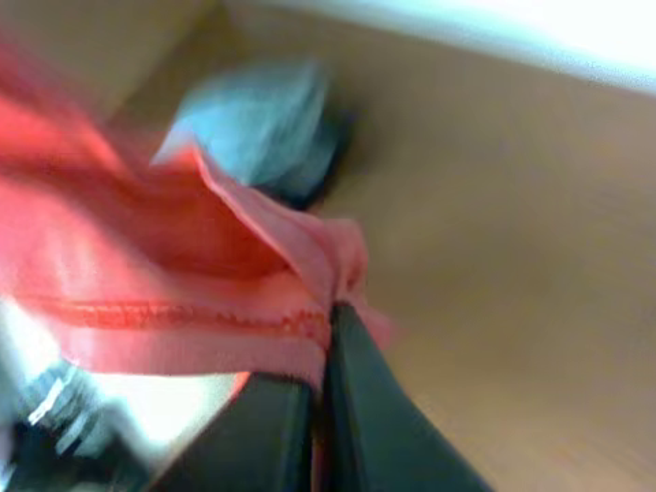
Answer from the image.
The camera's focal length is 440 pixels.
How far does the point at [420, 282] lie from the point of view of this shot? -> It's about 55.7cm away.
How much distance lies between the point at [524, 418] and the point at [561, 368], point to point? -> I'd say 6.5cm.
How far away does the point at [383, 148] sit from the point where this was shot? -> It's 70.7cm away.
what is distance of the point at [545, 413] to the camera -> 43.4cm, roughly.
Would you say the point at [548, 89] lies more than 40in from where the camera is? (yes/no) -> No
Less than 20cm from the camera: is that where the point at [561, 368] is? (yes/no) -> No
